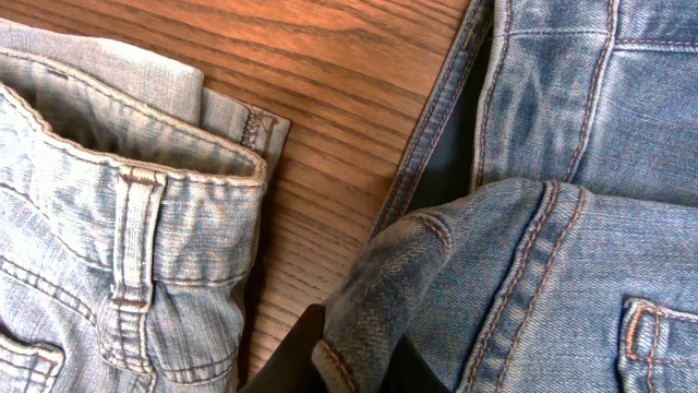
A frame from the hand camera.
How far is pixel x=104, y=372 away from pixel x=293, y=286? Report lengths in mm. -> approx 84 millimeters
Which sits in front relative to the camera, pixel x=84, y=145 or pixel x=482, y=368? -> The closer one is pixel x=482, y=368.
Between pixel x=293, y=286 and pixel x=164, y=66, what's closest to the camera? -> The nearer one is pixel x=164, y=66.
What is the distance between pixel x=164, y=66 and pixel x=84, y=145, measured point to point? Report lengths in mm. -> 55 millimeters or so.
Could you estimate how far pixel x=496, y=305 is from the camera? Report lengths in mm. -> The camera is 129 millimeters from pixel x=496, y=305.
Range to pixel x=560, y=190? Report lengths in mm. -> It's roughly 129 millimeters from the lens.
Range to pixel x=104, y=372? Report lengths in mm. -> It's 144 millimeters away.
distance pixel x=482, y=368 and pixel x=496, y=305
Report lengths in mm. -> Looks like 24 millimeters.
